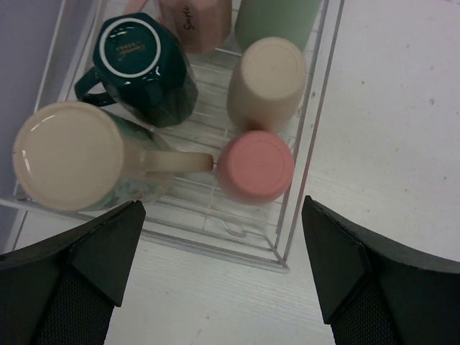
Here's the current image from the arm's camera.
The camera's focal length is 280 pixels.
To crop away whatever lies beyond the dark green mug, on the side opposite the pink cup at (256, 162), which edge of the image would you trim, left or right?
left
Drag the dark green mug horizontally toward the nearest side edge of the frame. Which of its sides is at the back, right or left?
right
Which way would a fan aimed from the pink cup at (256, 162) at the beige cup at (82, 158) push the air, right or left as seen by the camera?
left
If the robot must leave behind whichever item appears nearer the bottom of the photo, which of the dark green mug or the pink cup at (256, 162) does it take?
the dark green mug
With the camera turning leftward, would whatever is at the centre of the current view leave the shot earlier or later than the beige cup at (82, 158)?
earlier
